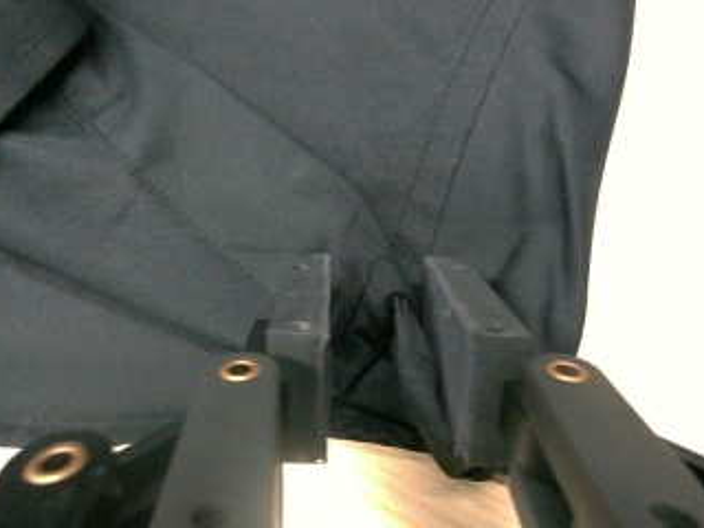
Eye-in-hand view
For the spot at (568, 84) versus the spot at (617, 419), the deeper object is the spot at (568, 84).
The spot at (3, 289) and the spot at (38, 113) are 2 inches apart.
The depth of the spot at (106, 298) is 5 inches.
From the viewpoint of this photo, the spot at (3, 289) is 5 inches away.
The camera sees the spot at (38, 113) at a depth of 5 inches.
